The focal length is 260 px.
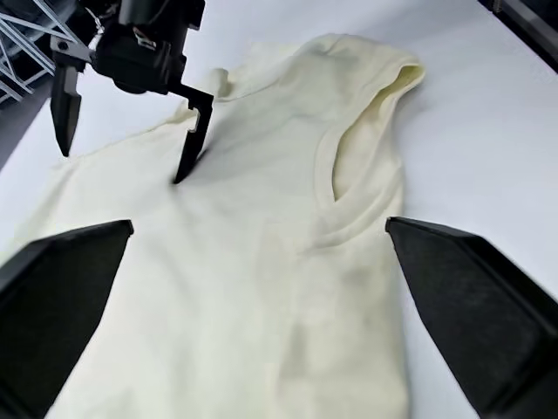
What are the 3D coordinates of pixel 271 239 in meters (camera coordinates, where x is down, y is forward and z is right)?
(0.014, 0.195, -0.005)

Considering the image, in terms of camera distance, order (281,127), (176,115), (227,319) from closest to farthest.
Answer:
1. (227,319)
2. (281,127)
3. (176,115)

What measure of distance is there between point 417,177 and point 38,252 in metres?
0.188

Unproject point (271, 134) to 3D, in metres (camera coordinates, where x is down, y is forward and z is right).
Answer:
(-0.084, 0.256, -0.006)

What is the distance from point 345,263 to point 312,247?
2.6 cm

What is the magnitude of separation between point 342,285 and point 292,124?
0.161 m

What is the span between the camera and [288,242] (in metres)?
0.189

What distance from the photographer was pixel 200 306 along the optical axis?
0.185 metres

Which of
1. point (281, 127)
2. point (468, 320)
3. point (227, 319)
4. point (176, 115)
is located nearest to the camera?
point (468, 320)

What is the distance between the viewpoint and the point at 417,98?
0.205 metres

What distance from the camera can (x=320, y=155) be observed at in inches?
8.38

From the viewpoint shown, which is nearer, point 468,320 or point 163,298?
point 468,320

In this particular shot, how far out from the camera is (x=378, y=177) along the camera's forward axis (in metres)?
0.183

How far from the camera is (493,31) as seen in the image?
21.7 centimetres

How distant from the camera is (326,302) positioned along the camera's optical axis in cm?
15.6

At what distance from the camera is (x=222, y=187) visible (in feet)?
0.799

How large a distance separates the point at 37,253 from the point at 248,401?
13.1 centimetres

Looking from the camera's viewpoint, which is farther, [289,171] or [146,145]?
[146,145]

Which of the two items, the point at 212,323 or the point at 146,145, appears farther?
the point at 146,145

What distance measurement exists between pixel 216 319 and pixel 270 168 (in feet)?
0.427

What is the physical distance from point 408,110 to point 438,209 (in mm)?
89

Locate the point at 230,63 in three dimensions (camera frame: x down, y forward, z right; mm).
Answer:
(-221, 371, -66)

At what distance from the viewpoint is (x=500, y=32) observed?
21.3 centimetres
